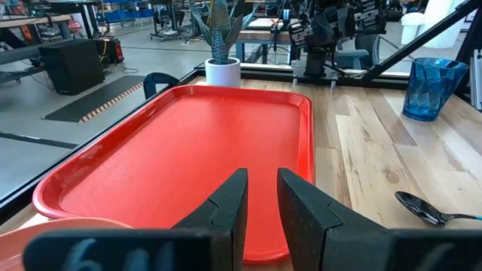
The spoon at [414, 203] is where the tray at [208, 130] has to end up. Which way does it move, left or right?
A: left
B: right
B: right
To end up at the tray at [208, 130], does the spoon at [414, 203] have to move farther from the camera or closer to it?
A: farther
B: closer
A: farther
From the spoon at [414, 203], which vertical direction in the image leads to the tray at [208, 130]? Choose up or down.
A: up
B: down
A: up
